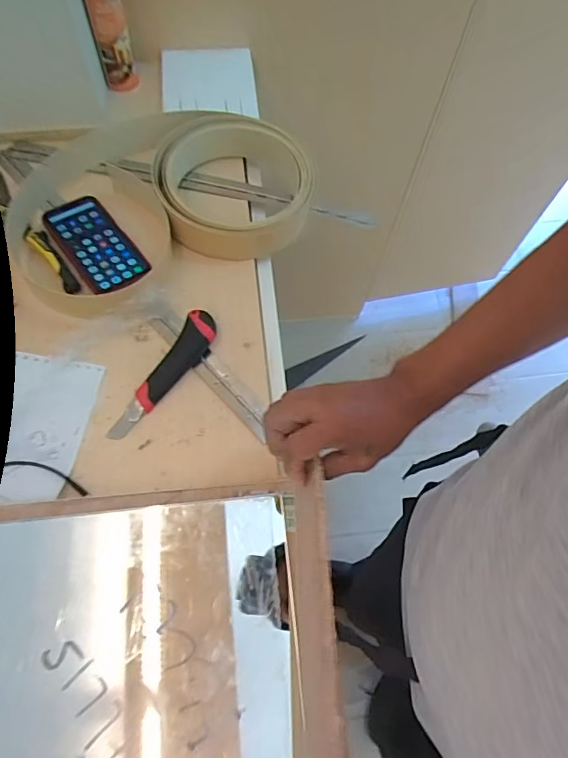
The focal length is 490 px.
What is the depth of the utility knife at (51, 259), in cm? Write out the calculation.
Opposite edges: (27, 228), (79, 293)
Actual size across the view ~ 10.6 cm
Size in pixels = sqrt((79 - 27)**2 + (293 - 228)**2) = 83 px
Depth = focal length * actual size / size in pixels = 490 * 10.6 / 83 = 62.6 cm
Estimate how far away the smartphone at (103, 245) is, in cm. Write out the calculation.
Opposite edges: (60, 205), (127, 286)
Actual size across the view ~ 13.9 cm
Size in pixels = sqrt((127 - 60)**2 + (286 - 205)**2) = 105 px
Depth = focal length * actual size / size in pixels = 490 * 13.9 / 105 = 64.9 cm
